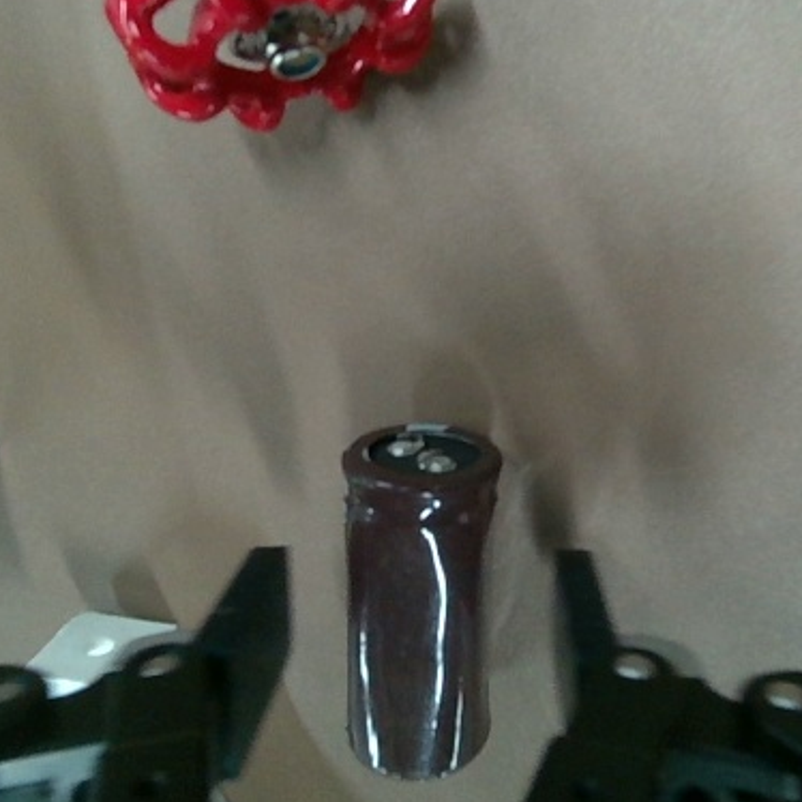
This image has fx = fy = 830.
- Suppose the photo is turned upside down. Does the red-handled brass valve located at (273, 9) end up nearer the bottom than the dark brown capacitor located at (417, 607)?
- yes
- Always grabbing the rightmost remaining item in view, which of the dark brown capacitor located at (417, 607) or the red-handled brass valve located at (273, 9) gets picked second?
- the red-handled brass valve
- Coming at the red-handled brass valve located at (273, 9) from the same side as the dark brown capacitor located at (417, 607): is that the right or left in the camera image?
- right
